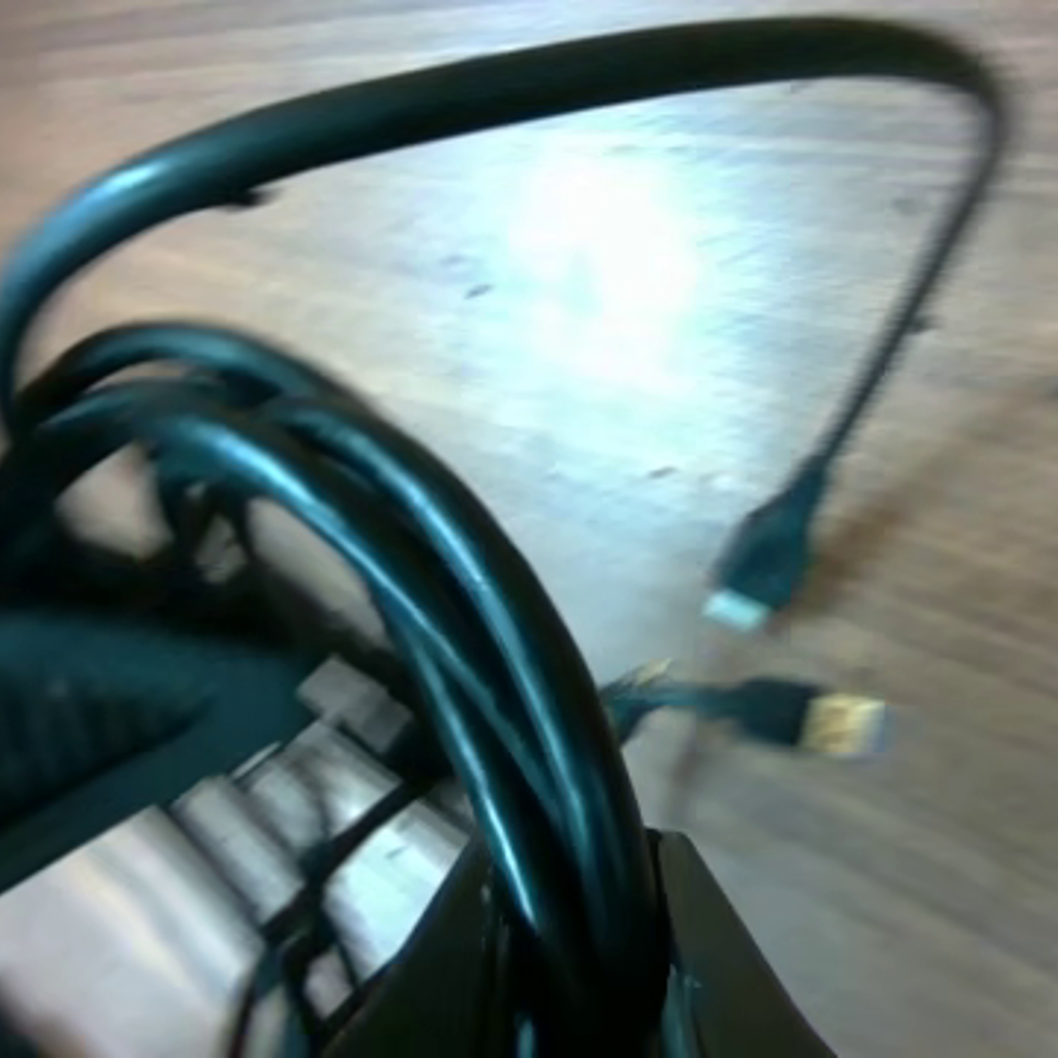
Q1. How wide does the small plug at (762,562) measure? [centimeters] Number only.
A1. 2.2

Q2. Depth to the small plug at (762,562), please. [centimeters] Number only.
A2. 26.7

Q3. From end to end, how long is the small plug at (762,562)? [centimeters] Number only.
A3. 5.3

